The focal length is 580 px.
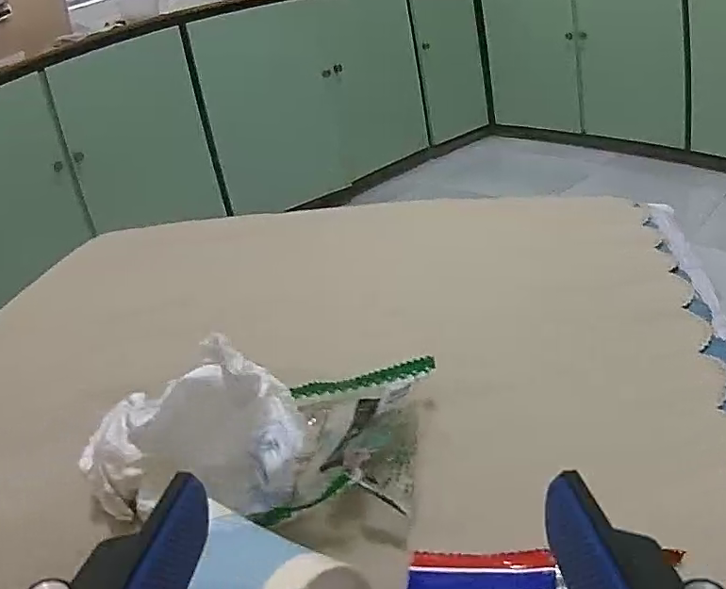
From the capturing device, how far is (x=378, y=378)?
260 millimetres

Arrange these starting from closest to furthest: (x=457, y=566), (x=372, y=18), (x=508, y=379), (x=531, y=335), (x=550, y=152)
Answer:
(x=457, y=566), (x=508, y=379), (x=531, y=335), (x=372, y=18), (x=550, y=152)

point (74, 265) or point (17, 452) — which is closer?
point (17, 452)

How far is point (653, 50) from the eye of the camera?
177.7cm

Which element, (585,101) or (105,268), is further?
(585,101)

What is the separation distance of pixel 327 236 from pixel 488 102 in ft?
7.38

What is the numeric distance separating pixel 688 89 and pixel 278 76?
56.03 inches

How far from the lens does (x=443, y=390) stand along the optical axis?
0.26 meters

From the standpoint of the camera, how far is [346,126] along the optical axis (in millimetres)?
1980

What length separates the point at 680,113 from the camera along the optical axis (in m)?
1.82

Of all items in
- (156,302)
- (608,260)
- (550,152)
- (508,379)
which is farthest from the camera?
(550,152)

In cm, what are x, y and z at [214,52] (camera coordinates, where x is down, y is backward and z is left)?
(-72.6, -158.4, 44.2)

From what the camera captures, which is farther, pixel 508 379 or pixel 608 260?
pixel 608 260

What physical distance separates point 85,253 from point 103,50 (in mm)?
1127

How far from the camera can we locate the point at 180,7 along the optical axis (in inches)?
62.50

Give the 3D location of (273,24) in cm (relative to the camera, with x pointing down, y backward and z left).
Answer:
(-85.8, -167.9, 28.4)

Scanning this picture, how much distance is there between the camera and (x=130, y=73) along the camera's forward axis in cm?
143.8

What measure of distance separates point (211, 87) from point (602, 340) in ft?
5.25

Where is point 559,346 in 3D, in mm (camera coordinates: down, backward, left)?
(25, -271, -96)

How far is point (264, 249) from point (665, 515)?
34.9 centimetres

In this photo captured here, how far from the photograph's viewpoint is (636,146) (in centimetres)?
202.1

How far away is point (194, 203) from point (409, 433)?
1.58 m

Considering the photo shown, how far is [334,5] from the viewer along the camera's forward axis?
1802 millimetres
